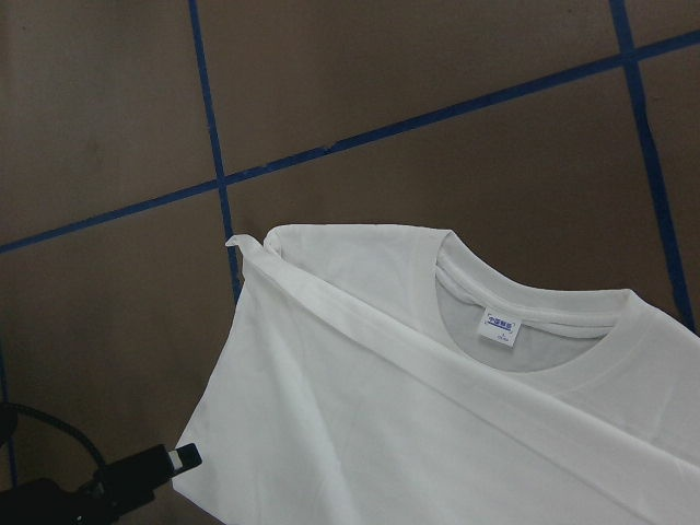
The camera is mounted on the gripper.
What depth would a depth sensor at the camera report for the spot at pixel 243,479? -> about 20.3 inches
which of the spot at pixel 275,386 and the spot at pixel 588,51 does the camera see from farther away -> the spot at pixel 275,386
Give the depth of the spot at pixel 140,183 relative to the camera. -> about 23.1 inches
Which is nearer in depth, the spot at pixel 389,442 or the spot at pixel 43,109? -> the spot at pixel 389,442
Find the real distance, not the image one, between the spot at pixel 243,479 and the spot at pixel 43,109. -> about 20.8 inches
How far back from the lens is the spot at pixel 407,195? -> about 18.1 inches
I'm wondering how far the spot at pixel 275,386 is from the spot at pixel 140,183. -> about 11.2 inches
